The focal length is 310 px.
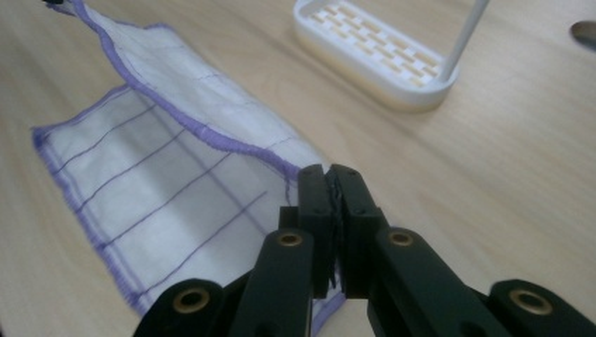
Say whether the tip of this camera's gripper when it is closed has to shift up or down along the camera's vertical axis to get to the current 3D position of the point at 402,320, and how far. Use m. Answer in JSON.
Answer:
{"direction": "down", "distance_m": 0.022}

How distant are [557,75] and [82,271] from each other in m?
0.411

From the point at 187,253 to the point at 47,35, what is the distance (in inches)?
11.73

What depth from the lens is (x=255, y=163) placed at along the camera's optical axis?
0.237 metres

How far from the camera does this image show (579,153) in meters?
0.232

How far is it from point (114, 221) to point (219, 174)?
0.265ft

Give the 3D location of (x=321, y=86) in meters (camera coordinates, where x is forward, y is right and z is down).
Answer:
(0.274, 0.021, -0.074)

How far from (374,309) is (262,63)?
0.855ft

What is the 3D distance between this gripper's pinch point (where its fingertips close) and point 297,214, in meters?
0.029

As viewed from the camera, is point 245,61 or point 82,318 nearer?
point 82,318

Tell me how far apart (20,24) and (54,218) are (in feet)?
0.833

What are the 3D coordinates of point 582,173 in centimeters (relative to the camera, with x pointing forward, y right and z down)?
(22.4, 21.1, 0.4)

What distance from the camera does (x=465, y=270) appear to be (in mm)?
194

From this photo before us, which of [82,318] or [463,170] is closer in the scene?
[82,318]

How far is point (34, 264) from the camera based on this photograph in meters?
0.205

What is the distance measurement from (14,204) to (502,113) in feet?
1.283

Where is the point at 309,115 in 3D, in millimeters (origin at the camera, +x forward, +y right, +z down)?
(259, 11, -44)

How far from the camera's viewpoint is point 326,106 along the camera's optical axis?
263 millimetres

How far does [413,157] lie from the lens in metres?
0.235

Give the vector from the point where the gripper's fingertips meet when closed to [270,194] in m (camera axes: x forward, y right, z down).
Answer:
(0.112, -0.028, 0.013)

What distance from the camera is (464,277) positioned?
19.2 cm

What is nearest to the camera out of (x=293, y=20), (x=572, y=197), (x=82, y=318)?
(x=82, y=318)

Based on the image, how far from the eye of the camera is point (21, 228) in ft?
0.715

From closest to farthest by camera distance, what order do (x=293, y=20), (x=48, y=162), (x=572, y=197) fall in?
(x=572, y=197), (x=48, y=162), (x=293, y=20)

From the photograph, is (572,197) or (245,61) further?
(245,61)

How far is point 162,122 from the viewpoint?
0.260m

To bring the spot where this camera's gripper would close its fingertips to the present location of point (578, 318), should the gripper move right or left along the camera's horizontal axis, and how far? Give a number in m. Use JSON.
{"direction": "right", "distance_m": 0.037}
